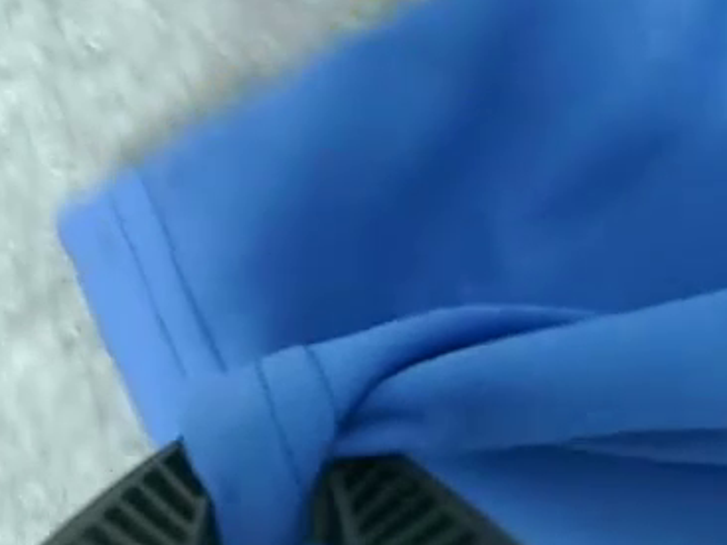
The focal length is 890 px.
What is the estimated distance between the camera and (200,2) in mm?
177

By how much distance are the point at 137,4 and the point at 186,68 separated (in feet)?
0.06

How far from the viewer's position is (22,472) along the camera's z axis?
0.18 meters

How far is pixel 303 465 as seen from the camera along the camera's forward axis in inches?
4.47

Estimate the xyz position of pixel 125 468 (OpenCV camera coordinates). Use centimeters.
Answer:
(-4.8, 4.0, 17.9)

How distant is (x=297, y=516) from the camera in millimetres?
114

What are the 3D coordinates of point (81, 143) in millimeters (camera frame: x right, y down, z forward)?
(-58, -27, 182)

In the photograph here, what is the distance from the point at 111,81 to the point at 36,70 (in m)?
0.02

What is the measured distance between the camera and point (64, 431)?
0.597 feet

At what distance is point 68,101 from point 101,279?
0.127 ft

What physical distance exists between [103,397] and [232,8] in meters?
0.08

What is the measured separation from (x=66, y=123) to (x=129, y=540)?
0.364 feet

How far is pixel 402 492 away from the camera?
0.355 feet

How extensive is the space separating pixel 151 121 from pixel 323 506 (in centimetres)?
9.6

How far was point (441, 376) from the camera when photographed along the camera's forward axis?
11.7cm

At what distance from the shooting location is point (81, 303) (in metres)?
0.18

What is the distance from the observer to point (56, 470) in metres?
0.18

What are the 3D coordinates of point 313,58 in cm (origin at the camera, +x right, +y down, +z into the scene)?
(-0.9, -4.0, 16.8)
